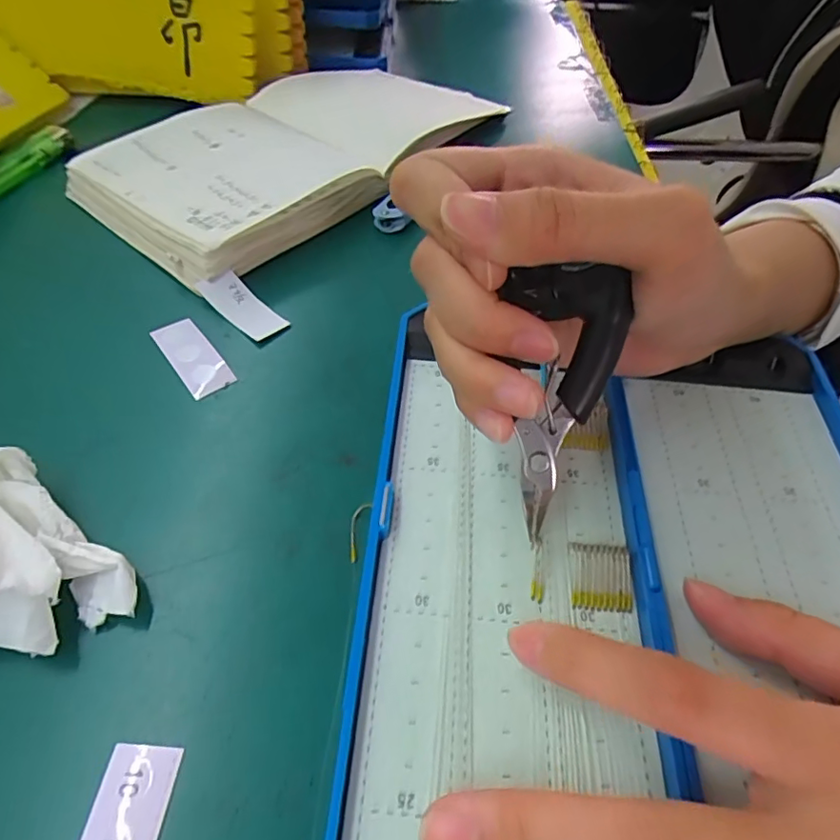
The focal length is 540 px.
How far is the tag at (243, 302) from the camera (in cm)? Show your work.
Edges: (210, 279), (273, 335)
Actual size ≈ 3.9 cm
Size in pixels = sqrt((273 - 210)^2 + (335 - 279)^2) = 84 px
Depth = focal length * actual size / size in pixels = 540 * 3.9 / 84 = 25.1 cm
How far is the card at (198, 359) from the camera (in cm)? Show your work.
Edges: (169, 324), (216, 392)
Actual size ≈ 3.5 cm
Size in pixels = sqrt((216 - 169)^2 + (392 - 324)^2) = 83 px
Depth = focal length * actual size / size in pixels = 540 * 3.5 / 83 = 22.8 cm
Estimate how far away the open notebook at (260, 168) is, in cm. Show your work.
Edges: (139, 252), (508, 106)
Actual size ≈ 23.9 cm
Size in pixels = sqrt((508 - 139)^2 + (252 - 106)^2) = 397 px
Depth = focal length * actual size / size in pixels = 540 * 23.9 / 397 = 32.5 cm
